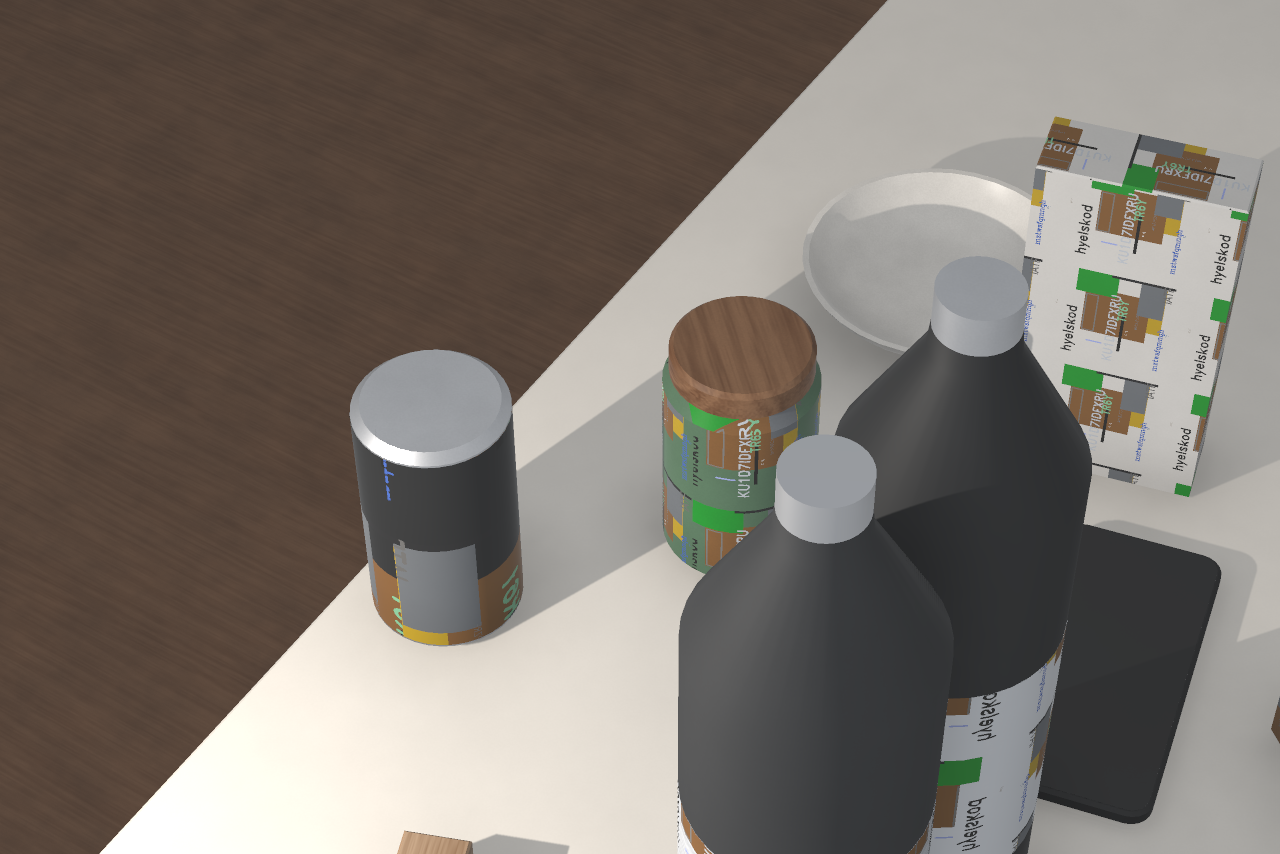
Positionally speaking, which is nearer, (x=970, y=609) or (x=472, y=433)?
(x=970, y=609)

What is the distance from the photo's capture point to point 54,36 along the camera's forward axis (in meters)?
2.899

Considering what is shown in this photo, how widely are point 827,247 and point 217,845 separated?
1.400 ft

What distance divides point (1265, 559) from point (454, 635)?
0.359 meters

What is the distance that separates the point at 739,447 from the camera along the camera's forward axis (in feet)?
3.617

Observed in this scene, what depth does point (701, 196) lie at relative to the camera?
2.710m

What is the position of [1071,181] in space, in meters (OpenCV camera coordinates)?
(0.178, -0.101, 1.097)

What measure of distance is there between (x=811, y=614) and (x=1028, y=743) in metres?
0.196

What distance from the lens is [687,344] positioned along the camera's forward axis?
1.106 m

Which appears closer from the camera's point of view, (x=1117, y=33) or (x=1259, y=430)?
(x=1259, y=430)

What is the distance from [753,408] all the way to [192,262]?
164.2 cm

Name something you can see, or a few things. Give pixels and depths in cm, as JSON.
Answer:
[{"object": "bottle", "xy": [983, 536], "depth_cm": 87.3}]

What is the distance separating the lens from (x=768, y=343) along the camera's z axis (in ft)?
3.628

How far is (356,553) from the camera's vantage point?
238.3 centimetres

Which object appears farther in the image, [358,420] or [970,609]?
[358,420]

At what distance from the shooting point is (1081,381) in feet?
3.852

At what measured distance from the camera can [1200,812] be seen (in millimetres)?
1084

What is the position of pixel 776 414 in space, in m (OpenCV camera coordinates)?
(0.056, -0.005, 1.099)
